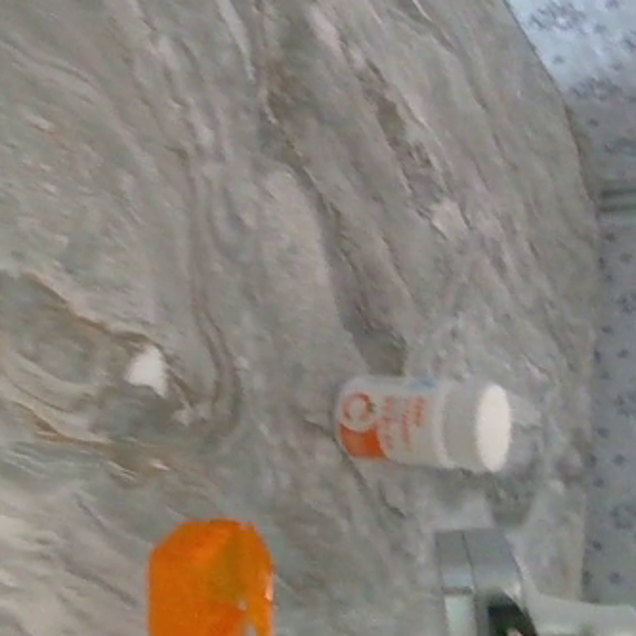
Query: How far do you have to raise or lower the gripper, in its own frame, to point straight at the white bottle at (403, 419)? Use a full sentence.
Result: For the arm to point straight at the white bottle at (403, 419), its up/down shift in gripper coordinates is 6.8 inches down.
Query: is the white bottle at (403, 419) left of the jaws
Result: no
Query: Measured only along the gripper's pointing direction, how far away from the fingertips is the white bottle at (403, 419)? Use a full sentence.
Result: Counting only the direction the gripper points, the white bottle at (403, 419) is ahead of the jaw tips by 8.8 inches.
